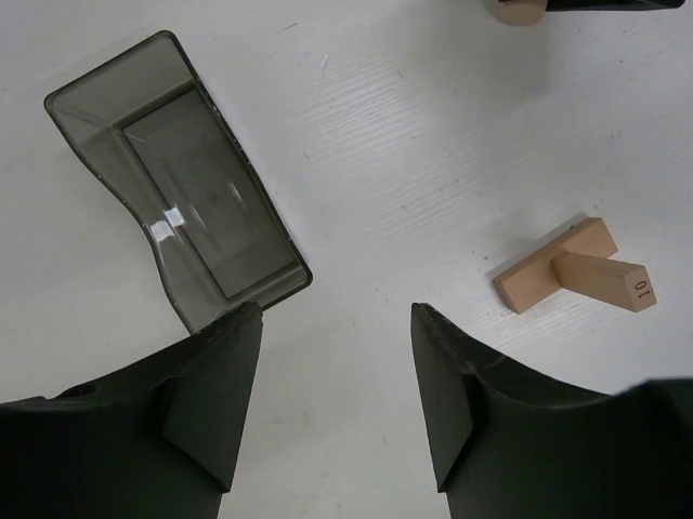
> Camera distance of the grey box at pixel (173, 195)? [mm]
297 millimeters from the camera.
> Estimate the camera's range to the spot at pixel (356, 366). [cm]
Depth: 32.4 centimeters.
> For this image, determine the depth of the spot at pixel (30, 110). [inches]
11.1 inches, roughly.
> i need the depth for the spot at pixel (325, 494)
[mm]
Maybe 337 millimeters.
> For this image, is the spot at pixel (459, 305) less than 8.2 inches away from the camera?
no
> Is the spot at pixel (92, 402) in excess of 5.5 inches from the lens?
no
